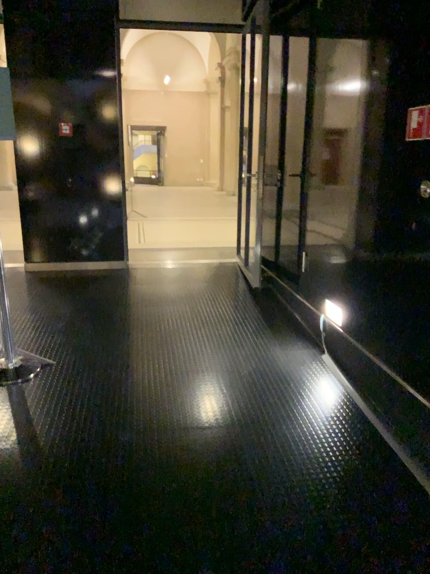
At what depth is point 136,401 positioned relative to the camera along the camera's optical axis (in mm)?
2748

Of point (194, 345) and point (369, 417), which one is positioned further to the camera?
point (194, 345)

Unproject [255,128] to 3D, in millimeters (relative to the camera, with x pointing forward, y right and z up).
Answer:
(4152, 357, 1324)

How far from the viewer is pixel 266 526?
1.90 meters

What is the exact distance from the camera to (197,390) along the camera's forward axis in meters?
2.88

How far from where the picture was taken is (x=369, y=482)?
215 centimetres

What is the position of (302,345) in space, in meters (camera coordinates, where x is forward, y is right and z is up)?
(3.57, 0.66, -0.48)

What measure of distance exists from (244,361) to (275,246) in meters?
1.41

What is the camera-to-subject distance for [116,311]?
413 cm

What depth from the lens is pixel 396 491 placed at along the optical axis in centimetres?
211

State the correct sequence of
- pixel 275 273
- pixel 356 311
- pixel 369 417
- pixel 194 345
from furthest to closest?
1. pixel 275 273
2. pixel 194 345
3. pixel 356 311
4. pixel 369 417

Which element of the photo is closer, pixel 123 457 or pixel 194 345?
pixel 123 457

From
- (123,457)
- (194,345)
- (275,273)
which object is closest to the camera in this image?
(123,457)

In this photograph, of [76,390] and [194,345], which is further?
[194,345]

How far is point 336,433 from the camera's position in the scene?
2.50 meters

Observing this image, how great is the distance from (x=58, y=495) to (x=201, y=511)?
2.00ft

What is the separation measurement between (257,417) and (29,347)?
5.60 ft

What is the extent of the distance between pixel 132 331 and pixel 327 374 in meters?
1.51

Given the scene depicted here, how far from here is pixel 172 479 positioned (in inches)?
84.1

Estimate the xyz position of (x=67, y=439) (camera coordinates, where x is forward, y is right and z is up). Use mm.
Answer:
(2404, -737, -796)

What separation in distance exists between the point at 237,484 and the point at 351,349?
126 cm

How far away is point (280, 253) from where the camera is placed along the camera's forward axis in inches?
171

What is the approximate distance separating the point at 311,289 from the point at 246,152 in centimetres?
136
